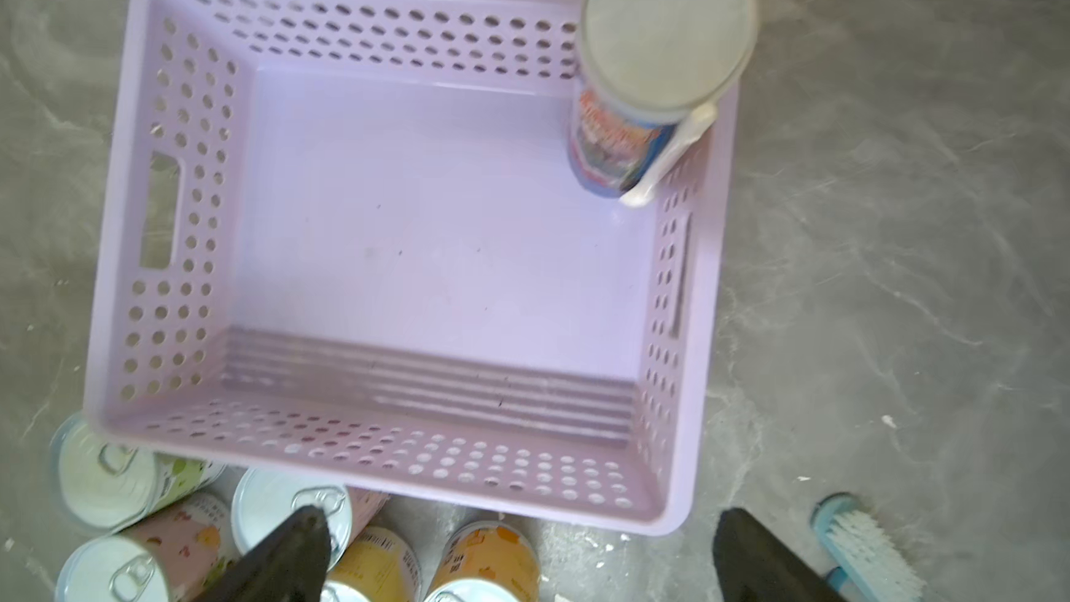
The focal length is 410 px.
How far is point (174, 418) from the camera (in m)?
0.266
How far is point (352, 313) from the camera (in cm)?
31.1
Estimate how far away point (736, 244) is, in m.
0.292
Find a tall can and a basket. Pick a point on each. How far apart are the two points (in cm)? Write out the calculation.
Tall can: at (269, 492), depth ≈ 25.3 cm
Basket: at (397, 317), depth ≈ 30.8 cm
Difference across the image ≈ 11.5 cm
Depth difference = 30.8 - 25.3 = 5.5 cm
Distance = √(difference across the image² + depth difference²) = √(11.5² + 5.5²) = 12.7 cm
